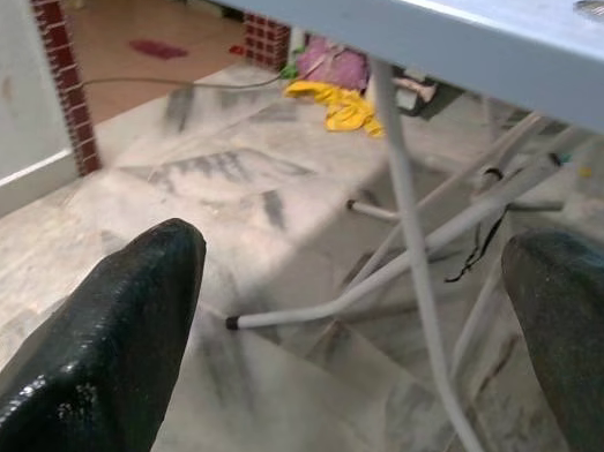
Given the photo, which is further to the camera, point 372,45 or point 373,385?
point 373,385

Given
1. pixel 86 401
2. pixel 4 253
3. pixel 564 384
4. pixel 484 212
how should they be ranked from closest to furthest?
pixel 86 401, pixel 564 384, pixel 484 212, pixel 4 253

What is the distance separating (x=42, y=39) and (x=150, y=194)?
1.398ft

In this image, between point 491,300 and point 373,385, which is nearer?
point 373,385

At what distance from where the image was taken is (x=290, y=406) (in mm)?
860

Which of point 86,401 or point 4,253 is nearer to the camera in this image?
point 86,401

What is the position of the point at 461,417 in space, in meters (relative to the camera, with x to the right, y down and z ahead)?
(0.263, 0.318, 0.767)

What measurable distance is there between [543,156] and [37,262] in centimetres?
101.6

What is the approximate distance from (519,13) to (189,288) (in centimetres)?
27.2

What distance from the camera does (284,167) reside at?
4.581 feet

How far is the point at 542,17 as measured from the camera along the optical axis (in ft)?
0.889

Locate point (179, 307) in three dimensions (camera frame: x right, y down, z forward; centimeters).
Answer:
(-2.2, 1.5, 8.5)

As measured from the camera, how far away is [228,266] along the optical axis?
108.6cm

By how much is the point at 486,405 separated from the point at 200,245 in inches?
36.92

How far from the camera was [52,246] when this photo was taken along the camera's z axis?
108.4 cm

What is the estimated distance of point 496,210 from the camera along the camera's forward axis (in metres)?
0.575

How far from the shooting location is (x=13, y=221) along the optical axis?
1130 mm

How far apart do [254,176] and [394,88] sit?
84.7cm

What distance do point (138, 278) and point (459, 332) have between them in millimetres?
1012

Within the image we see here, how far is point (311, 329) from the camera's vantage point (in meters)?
0.979

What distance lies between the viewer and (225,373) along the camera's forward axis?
894 millimetres

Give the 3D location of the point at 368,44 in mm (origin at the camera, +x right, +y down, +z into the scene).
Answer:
(46, -126, 324)

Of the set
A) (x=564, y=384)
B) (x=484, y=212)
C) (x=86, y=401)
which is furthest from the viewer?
(x=484, y=212)
